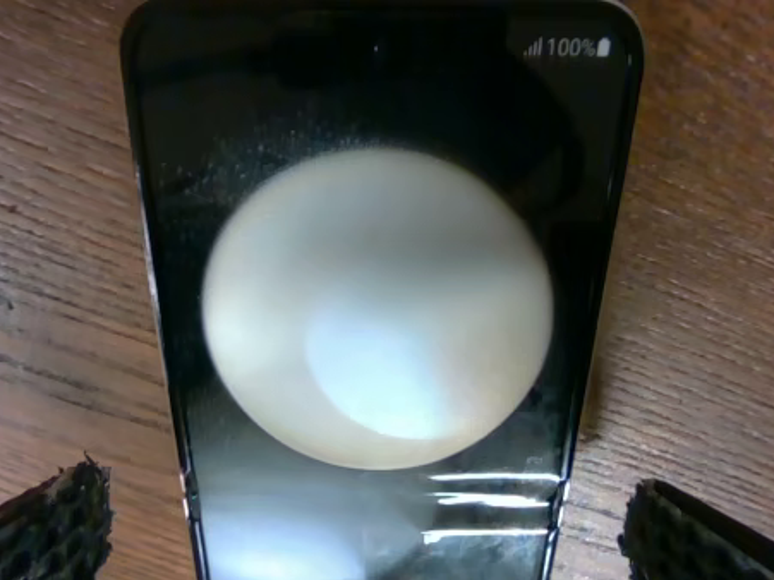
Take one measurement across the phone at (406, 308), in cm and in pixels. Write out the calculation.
Physical size ≈ 7.5 cm
Edge pixels: (157, 308), (598, 308)
Size in the image = 598 - 157 = 441 px
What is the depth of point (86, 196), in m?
0.09
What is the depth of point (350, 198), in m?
0.08
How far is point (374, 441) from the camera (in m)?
0.10
